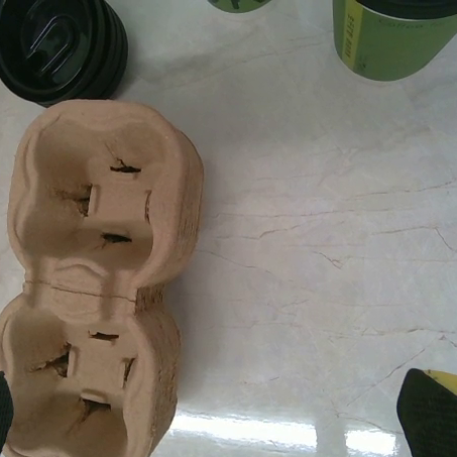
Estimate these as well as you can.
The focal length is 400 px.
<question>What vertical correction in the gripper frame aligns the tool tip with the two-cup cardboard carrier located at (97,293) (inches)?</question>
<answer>1.8 inches down</answer>
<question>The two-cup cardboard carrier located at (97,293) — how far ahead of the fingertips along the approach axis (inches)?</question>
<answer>approx. 4.4 inches</answer>
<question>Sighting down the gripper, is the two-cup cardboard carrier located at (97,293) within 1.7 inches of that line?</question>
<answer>nope</answer>
